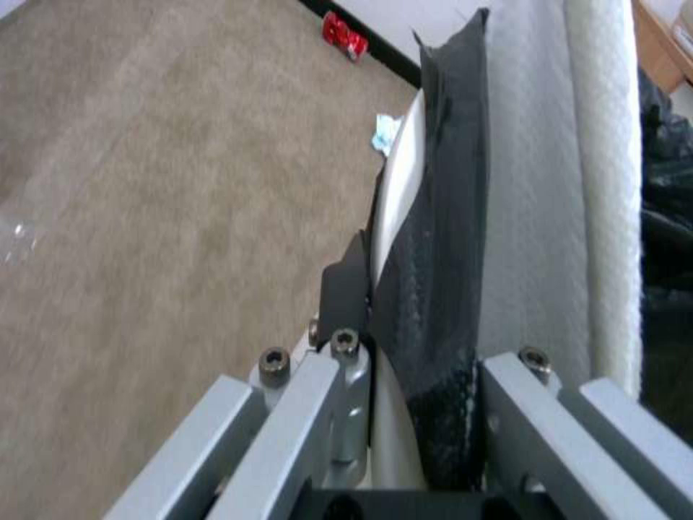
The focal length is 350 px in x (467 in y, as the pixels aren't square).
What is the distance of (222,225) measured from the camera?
1.876 feet

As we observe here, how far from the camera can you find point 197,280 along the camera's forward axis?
1.692 feet

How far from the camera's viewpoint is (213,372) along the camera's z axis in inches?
18.64

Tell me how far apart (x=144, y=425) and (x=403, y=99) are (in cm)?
86.5

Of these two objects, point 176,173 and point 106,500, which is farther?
point 176,173

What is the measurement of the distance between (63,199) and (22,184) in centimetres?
4.7

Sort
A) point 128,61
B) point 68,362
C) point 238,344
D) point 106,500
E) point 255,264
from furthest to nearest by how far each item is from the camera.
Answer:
point 128,61, point 255,264, point 238,344, point 68,362, point 106,500

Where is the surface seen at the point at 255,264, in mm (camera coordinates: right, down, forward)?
(-146, 6, 571)

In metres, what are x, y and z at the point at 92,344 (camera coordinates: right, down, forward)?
(-0.309, 0.077, 0.424)

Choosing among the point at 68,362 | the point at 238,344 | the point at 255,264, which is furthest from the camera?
the point at 255,264

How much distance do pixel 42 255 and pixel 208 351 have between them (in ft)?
0.725

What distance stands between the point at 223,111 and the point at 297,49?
28.9 cm

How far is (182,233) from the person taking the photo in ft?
1.755

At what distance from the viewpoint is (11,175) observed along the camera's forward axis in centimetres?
46.1

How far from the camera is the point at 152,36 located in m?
0.674

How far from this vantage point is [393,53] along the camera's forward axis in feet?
3.330

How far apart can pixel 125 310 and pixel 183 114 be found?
0.982ft

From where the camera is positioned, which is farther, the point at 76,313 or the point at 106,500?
the point at 76,313

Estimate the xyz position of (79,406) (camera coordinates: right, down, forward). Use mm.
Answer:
(-302, 124, 394)

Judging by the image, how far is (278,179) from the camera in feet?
2.189

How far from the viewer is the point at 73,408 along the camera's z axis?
39.1cm

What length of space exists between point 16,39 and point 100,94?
0.128 metres

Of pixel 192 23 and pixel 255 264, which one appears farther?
pixel 192 23
